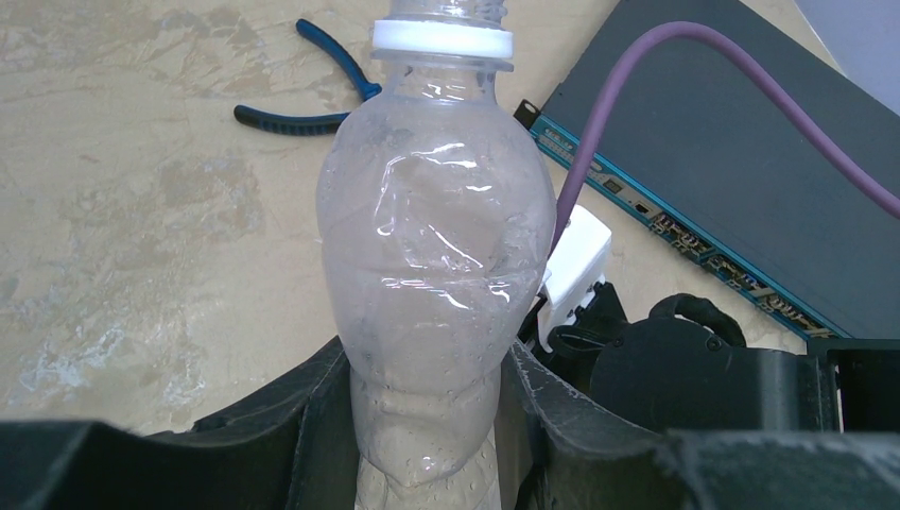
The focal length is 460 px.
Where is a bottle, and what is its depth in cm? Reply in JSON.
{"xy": [435, 211], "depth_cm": 9.2}
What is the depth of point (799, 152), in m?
0.474
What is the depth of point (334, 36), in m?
0.445
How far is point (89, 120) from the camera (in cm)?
37.6
